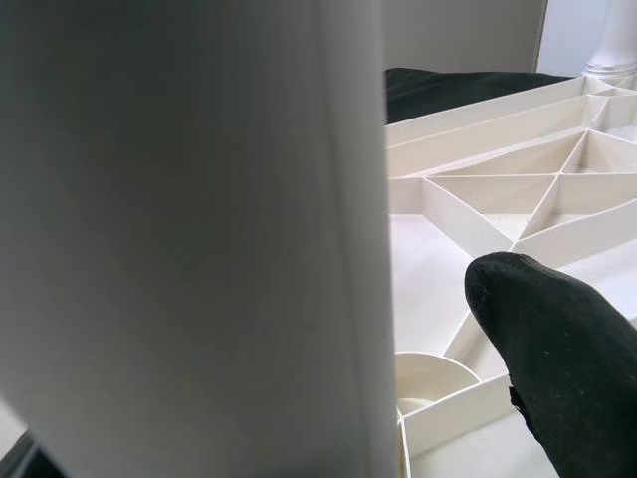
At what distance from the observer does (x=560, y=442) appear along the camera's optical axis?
6.6cm

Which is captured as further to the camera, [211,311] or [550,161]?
[550,161]

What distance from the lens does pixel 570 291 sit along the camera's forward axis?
7.1 centimetres

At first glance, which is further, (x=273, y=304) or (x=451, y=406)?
(x=451, y=406)

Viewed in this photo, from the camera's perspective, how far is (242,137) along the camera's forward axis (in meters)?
0.046

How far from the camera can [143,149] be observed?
45 millimetres

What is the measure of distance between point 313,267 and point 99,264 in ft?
0.087

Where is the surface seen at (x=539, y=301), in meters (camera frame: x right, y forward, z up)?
(0.041, 0.074, -0.012)

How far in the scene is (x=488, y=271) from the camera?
0.290 ft

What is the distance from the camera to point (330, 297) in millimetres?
61

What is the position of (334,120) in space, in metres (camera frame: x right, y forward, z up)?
(0.003, 0.062, 0.017)

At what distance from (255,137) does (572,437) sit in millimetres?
67

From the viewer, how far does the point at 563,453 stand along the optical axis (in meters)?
0.066

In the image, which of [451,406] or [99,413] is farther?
[451,406]

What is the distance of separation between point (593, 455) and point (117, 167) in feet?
0.257

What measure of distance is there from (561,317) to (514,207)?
0.260m

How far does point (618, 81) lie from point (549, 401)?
58.2 cm

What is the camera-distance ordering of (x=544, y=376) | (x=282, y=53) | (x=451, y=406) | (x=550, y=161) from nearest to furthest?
1. (x=282, y=53)
2. (x=544, y=376)
3. (x=451, y=406)
4. (x=550, y=161)

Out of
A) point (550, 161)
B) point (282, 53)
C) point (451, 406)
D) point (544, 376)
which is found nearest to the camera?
point (282, 53)

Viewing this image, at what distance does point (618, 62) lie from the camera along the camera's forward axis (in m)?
0.493

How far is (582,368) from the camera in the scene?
0.064 m

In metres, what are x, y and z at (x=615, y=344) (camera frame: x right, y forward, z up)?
(0.047, 0.063, -0.017)
